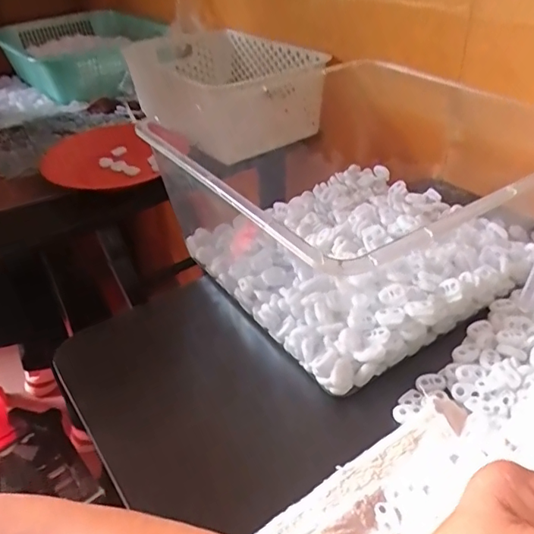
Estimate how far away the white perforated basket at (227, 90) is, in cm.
88.7
